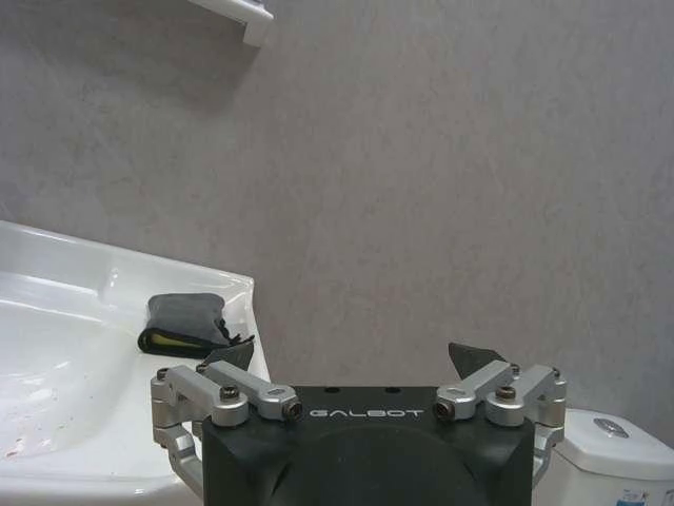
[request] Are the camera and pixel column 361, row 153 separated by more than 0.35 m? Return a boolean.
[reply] true
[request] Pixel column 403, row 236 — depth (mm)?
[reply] ~767 mm
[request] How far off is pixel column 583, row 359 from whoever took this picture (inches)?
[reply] ~37.3 in
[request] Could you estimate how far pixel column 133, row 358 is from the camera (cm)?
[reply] ~46.8 cm
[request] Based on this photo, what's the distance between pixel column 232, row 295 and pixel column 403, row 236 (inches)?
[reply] ~13.0 in
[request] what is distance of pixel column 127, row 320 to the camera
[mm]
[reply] ~561 mm
